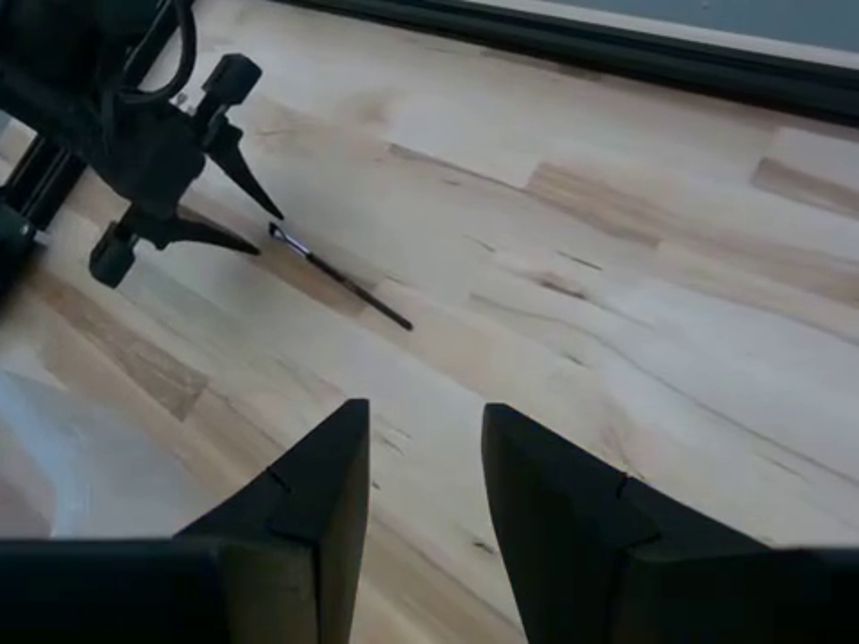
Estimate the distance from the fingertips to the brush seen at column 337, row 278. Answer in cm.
32.0 cm.
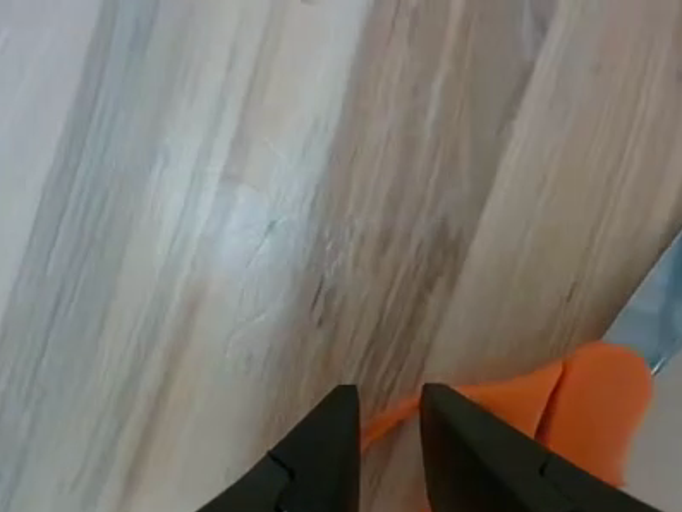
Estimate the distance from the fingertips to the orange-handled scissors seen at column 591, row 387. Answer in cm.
3.9 cm.
